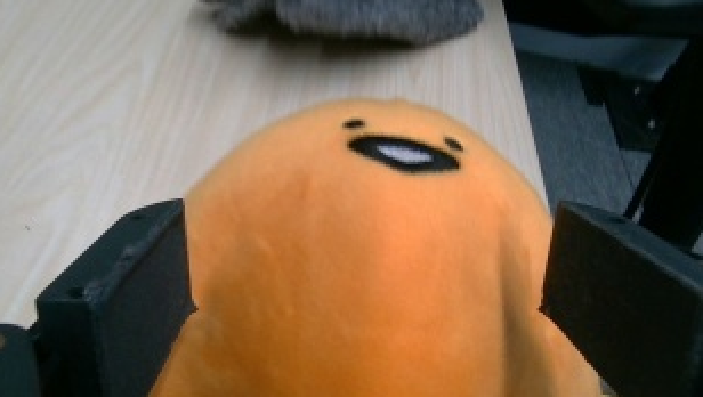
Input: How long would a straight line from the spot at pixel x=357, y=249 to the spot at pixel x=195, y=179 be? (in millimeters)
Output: Close to 162 mm.
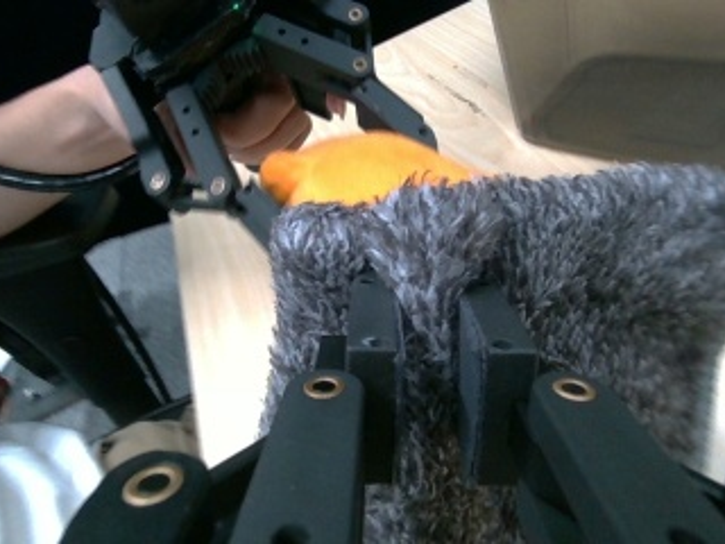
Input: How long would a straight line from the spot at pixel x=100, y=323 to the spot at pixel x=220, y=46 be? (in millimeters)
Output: Close to 362 mm.
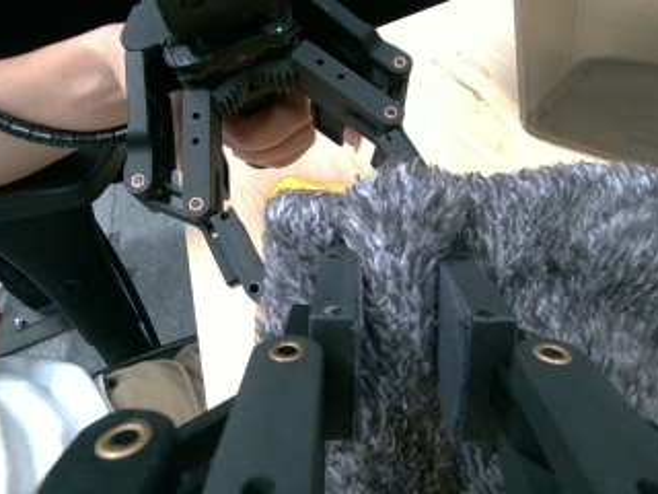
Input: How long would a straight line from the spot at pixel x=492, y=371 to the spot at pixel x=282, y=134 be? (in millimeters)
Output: Close to 163 mm.
